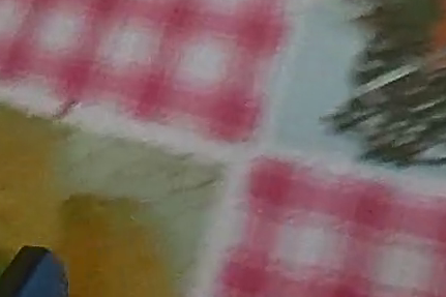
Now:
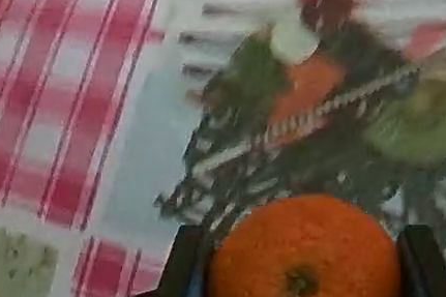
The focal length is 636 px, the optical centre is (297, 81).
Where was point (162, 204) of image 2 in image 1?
[331, 122]
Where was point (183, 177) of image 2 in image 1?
[350, 96]
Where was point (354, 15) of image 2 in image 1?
out of view
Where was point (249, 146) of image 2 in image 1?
[412, 68]
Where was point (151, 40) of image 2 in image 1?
out of view
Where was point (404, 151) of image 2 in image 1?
out of view
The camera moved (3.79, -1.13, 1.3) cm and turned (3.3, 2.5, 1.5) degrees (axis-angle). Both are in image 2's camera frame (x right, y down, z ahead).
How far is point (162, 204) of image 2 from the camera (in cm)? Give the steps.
Same point in image 1: (331, 122)
Lens distortion: small
Without the rotation = (331, 122) rotated by (-3.3, -2.5, -1.5) degrees = (305, 158)
Disparity in x = 305 − 162 = 143 px
Pixels from centre = 305 − 297 = 8 px
Depth = (focal length × move right − pixels from centre × move ahead) ÷ disparity = (636 × 3.79 − 8 × 1.3) ÷ 143 = (2410.44 − 10.4) ÷ 143 = 2400.04 ÷ 143 = 16.8 cm
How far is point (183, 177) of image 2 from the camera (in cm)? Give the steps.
Same point in image 1: (350, 96)
Lens distortion: small
Without the rotation = (350, 96) rotated by (-3.3, -2.5, -1.5) degrees = (323, 132)
Disparity in x = 323 − 183 = 140 px
Pixels from centre = 323 − 297 = 26 px
Depth = (focal length × move right − pixels from centre × move ahead) ÷ disparity = (636 × 3.79 − 26 × 1.3) ÷ 140 = (2410.44 − 33.8) ÷ 140 = 2376.64 ÷ 140 = 17.0 cm
